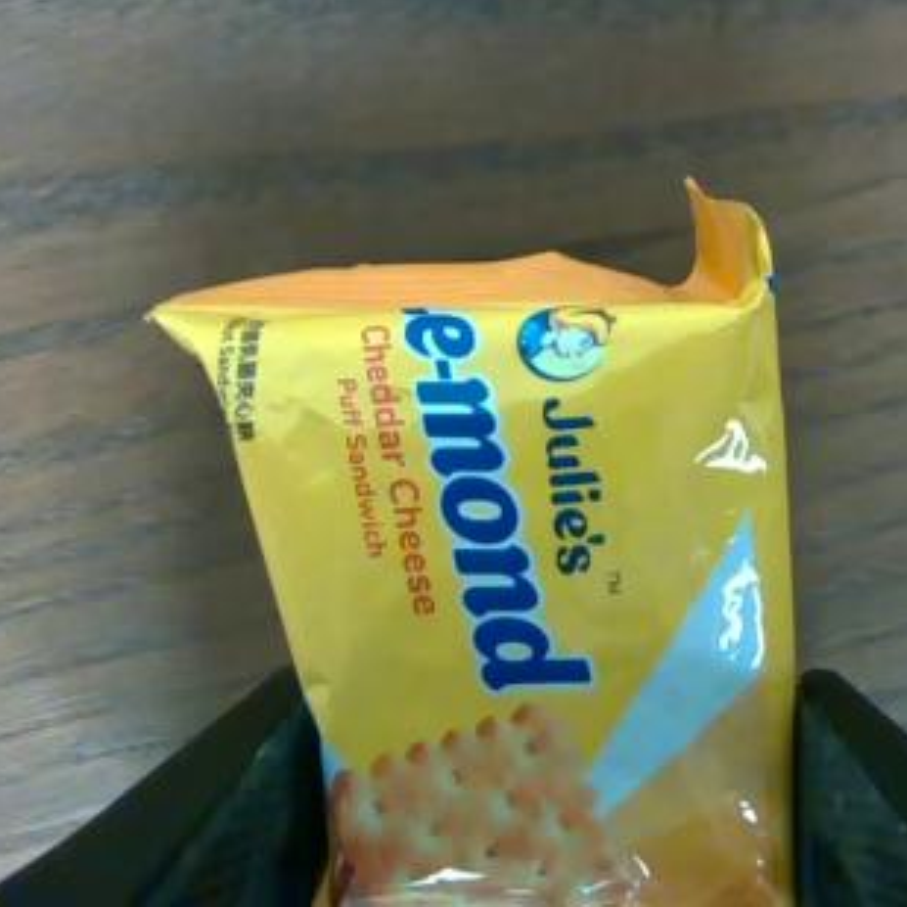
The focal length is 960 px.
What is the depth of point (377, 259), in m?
0.109
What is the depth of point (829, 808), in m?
0.079
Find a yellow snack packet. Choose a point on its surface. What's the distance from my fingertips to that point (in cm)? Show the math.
Where the fingertips would meet: pixel (543, 718), depth ~ 9.5 cm
Yellow snack packet: pixel (503, 421), depth ~ 7.8 cm
Forward = object depth - fingertip depth = 7.8 - 9.5 = -1.7 cm
Right of the fingertips ~ -0.3 cm
Down from the fingertips ~ -3.0 cm
Total distance = sqrt(forward**2 + right**2 + down**2) = sqrt((-1.7)**2 + (-0.3)**2 + (-3.0)**2) = 3.5 cm
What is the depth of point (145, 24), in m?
0.109
